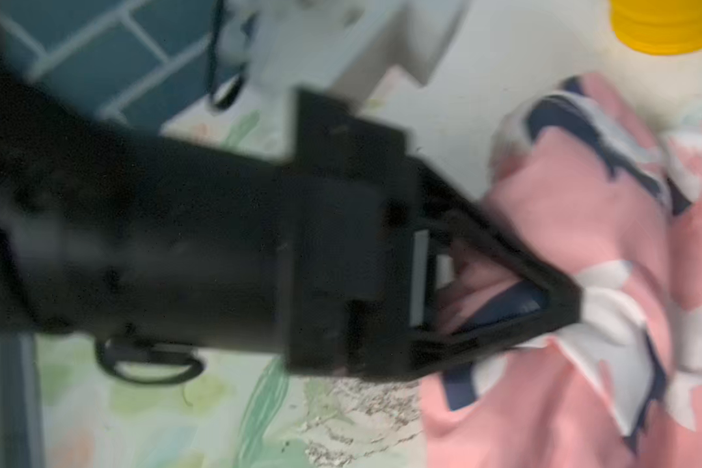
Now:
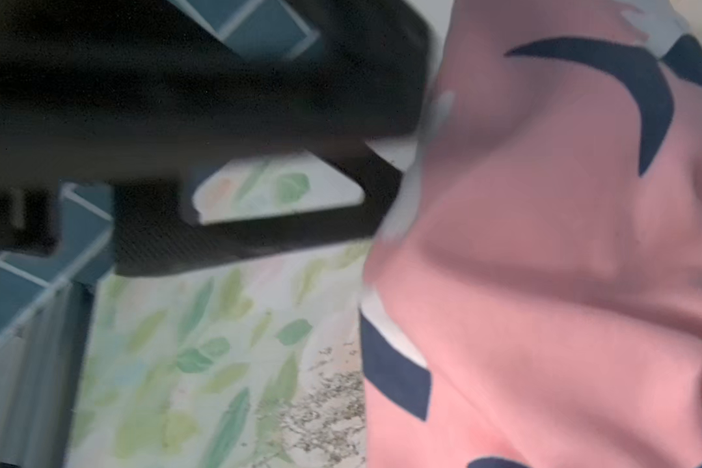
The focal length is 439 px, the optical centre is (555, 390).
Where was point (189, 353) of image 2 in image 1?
hidden
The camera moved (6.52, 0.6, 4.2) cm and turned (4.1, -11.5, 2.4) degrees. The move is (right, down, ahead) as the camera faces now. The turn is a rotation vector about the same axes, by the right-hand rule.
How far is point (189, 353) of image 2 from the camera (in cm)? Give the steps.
Same point in image 1: hidden, so can't triangulate
Estimated depth: about 28.0 cm
